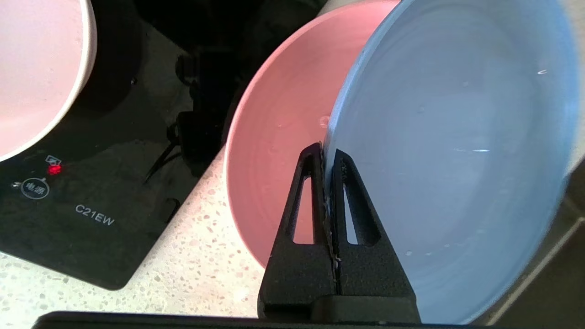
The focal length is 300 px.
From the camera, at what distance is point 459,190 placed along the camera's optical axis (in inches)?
7.36

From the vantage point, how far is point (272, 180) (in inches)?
7.34

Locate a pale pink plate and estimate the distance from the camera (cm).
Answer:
(36, 68), 14.1 cm

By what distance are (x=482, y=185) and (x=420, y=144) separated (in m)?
0.06

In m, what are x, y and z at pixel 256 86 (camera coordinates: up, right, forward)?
(0.045, -0.020, 0.161)

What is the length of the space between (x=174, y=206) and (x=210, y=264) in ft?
0.17

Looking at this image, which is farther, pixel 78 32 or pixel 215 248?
pixel 215 248

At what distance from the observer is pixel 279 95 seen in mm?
172

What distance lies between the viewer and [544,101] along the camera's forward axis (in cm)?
18.2

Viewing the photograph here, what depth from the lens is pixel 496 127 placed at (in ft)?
0.60

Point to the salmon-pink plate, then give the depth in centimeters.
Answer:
(274, 151), 18.3 centimeters

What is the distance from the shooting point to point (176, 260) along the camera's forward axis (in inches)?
7.96

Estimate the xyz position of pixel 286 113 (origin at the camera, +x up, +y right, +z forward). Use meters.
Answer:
(0.034, -0.004, 0.180)

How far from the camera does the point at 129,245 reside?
18.7cm

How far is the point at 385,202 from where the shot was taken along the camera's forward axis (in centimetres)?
16.8

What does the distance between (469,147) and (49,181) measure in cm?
24.6

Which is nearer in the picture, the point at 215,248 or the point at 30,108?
the point at 30,108

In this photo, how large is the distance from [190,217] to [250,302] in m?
0.09

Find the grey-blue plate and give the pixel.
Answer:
(453, 151)
